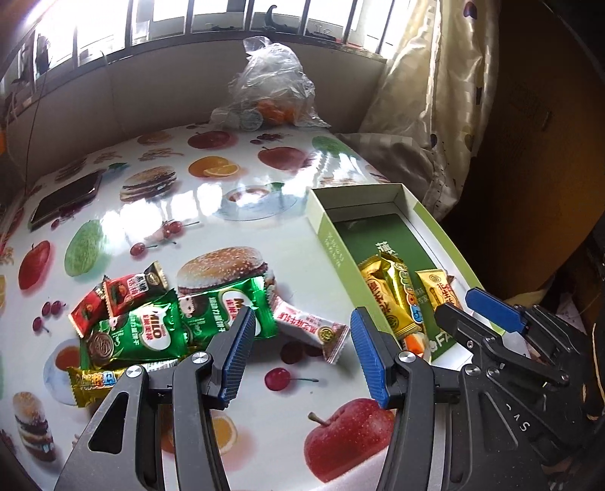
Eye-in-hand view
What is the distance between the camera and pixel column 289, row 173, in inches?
13in.
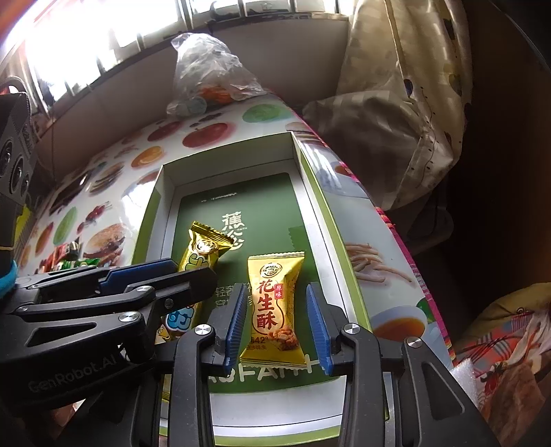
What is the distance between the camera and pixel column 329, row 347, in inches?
3in.
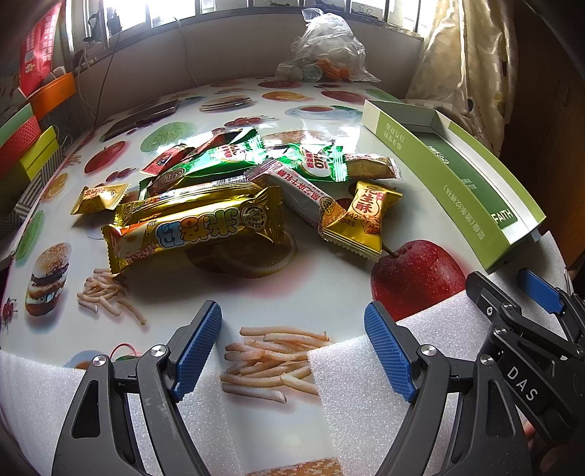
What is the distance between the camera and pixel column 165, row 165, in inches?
7in.
